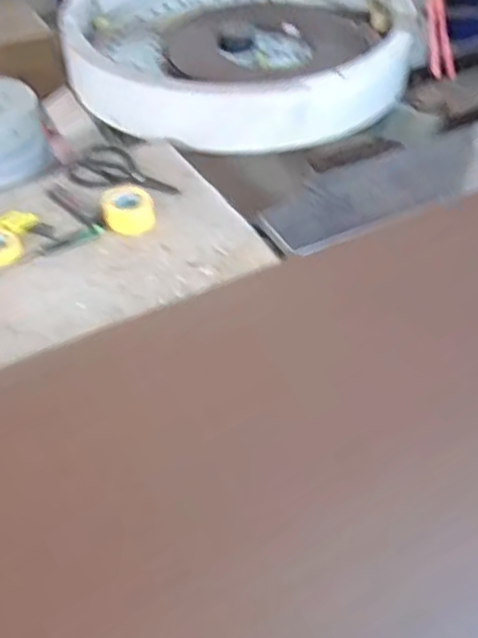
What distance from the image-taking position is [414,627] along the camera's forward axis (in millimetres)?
1514

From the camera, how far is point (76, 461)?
26.38 inches

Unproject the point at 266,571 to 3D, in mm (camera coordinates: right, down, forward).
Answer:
(28, 256, 666)

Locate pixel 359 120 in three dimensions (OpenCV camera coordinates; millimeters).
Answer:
(202, -331, 1164)

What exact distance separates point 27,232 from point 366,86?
607 mm

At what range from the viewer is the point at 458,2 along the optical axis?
8.427ft

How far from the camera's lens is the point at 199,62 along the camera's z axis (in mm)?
1326

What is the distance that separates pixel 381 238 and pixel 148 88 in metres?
0.592

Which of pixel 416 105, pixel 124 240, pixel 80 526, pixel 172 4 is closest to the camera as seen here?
pixel 80 526

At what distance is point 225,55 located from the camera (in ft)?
4.330

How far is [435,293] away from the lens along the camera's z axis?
149.7 centimetres

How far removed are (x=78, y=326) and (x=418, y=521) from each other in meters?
1.087

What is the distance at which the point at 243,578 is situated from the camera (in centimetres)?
65.7

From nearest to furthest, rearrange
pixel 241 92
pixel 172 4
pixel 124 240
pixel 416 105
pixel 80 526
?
pixel 80 526
pixel 124 240
pixel 241 92
pixel 416 105
pixel 172 4

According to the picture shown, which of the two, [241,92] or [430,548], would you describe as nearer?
[241,92]

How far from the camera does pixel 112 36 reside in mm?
1381

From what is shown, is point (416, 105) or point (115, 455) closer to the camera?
point (115, 455)

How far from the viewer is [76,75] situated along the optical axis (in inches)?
47.63

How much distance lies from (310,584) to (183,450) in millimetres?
189

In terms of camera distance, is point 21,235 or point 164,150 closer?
point 21,235

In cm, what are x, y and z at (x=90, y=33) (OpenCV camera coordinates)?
(-29.5, -56.2, 137.7)

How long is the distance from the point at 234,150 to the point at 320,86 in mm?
171

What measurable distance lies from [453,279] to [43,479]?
1.074 metres
